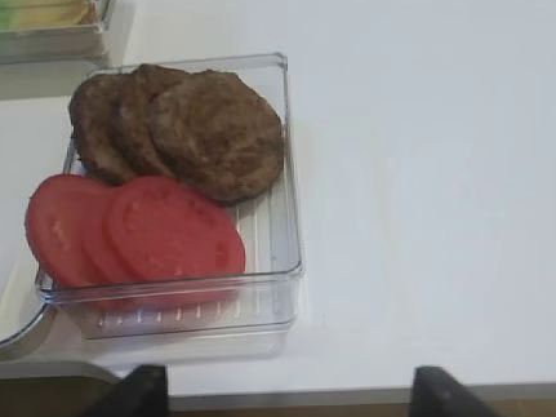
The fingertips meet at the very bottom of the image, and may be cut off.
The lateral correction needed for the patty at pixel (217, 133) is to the left.
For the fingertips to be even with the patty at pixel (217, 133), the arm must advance 292 mm.
